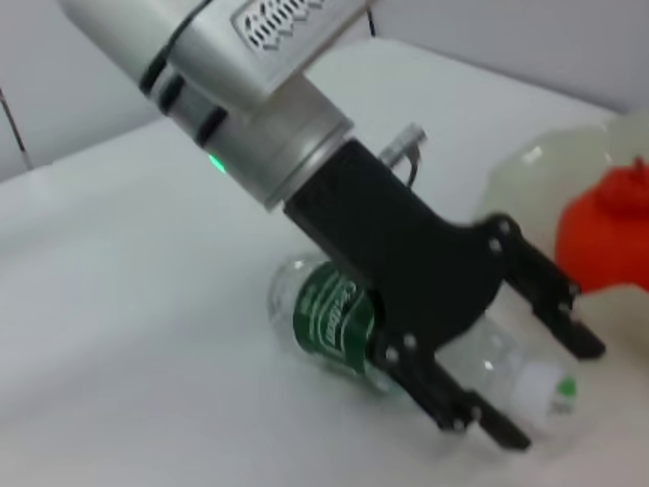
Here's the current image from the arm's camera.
width (the bottle cap at x=543, y=393) (centimeters) ... 2.9
depth to the bottle cap at x=543, y=393 (centimeters) ... 42.0
